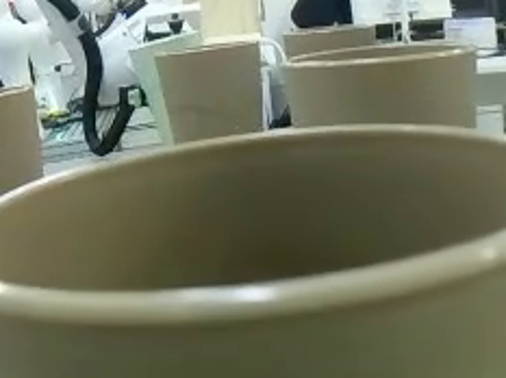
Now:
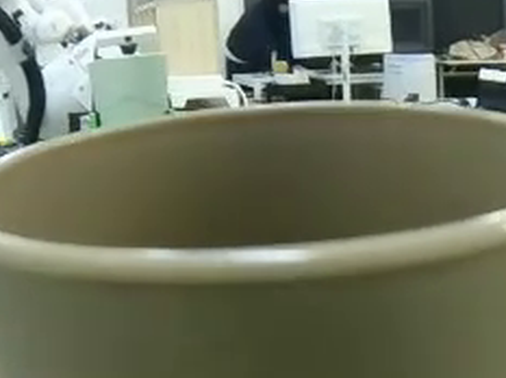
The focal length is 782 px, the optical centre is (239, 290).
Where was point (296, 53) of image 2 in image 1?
[356, 20]
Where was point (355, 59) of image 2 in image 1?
[415, 26]
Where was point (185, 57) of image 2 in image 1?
[223, 16]
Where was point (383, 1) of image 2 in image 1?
out of view
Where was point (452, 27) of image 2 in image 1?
out of view
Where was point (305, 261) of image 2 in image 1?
moved
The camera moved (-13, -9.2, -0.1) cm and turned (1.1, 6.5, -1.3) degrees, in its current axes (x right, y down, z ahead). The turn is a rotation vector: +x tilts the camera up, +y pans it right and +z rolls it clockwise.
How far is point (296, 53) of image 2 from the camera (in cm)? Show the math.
Same point in image 1: (356, 20)
Lens distortion: too large to triangulate
Depth ≈ 477.7 cm
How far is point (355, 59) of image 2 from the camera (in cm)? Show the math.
Same point in image 1: (415, 26)
Lens distortion: too large to triangulate
Depth ≈ 491.7 cm
